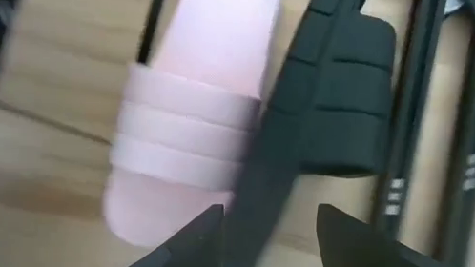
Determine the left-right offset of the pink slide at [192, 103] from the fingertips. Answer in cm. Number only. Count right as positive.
-5
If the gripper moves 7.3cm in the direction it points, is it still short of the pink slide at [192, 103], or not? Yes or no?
Yes.
